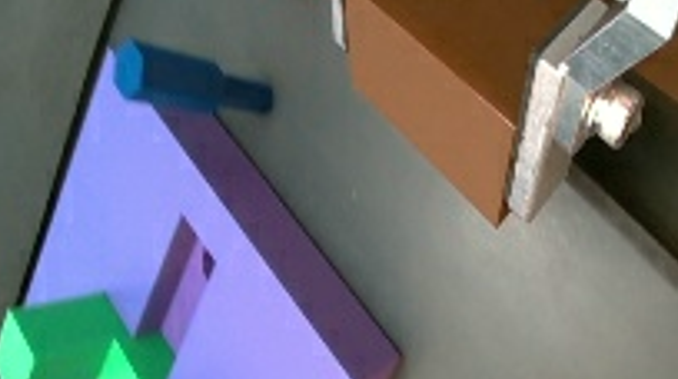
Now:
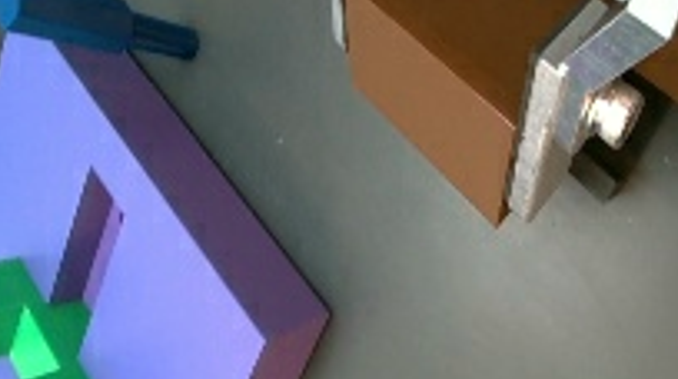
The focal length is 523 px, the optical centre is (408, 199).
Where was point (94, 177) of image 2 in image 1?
[185, 224]
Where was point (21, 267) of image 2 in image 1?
[107, 301]
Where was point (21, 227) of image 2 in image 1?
[109, 265]
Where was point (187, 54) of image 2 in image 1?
[263, 109]
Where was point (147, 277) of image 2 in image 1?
[237, 320]
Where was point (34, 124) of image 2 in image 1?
[125, 171]
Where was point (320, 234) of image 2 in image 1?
[391, 282]
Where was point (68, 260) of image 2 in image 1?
[154, 298]
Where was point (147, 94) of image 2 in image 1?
[226, 145]
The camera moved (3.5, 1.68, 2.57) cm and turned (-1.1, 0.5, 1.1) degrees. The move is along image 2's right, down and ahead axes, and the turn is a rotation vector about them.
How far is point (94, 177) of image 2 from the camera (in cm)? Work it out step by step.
Match in image 1: (185, 224)
Lens distortion: small
Without the rotation = (185, 224) rotated by (1.1, -0.5, -1.1) degrees = (180, 218)
Disparity in x = 180 - 94 = 86 px
Pixels from centre = 180 - 408 = -228 px
Depth = (focal length * move right - pixels from centre * move ahead) / disparity = (523 * 3.5 - (-228) * 2.57) / 86 = (1830.5 - (-585.96)) / 86 = 2416.46 / 86 = 28.1 cm
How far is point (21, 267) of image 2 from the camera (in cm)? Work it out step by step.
Match in image 1: (107, 301)
Lens distortion: small, but non-square pixels can throw off triangulation
Depth ~ 30.6 cm
